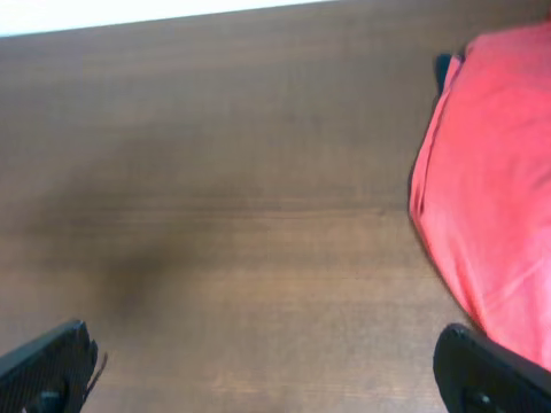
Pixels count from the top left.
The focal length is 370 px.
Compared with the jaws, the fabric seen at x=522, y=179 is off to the right.
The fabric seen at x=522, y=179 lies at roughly 0.396 m from the camera.
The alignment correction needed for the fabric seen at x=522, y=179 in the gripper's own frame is 0.276 m right and 0.068 m down.
